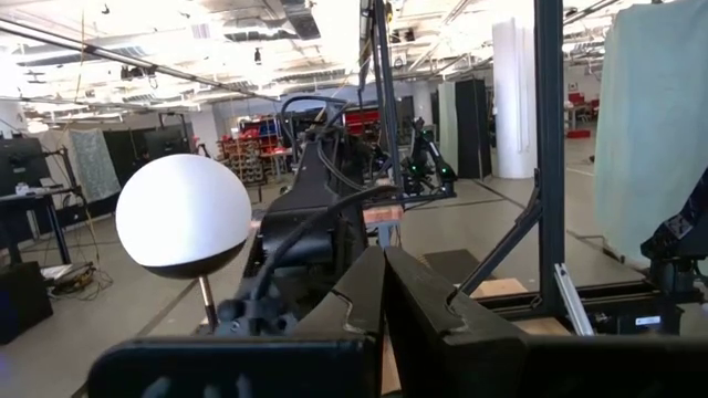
Operator: how far is the surface at (582,210) from the surface at (624,58) in real life
Tell me briefly.
Robot: Somewhere around 1.75m.
Operator: What depth would a depth sensor at the camera report for the surface at (47,306)? Answer in a sentence.
Robot: The surface at (47,306) sits about 3.02m away.
Operator: Distance from camera to the surface at (70,84): does it exceed 2m?
Robot: Yes
Operator: Straight-line distance, the surface at (47,306) to the surface at (116,25)? Answer in a sentence.
Robot: That's roughly 3.34m.
Operator: Estimate the real-world distance between the surface at (56,322) and the surface at (158,37). Tell me briefly.
Robot: Somewhere around 3.46m.
Operator: How far does the camera sit from the surface at (56,322)? Answer in a sentence.
Robot: The depth is 2.92m.
Operator: From the camera's point of view, which is nearer: the surface at (624,58) or the surface at (158,37)? Answer in a sentence.
Robot: The surface at (624,58) is nearer.
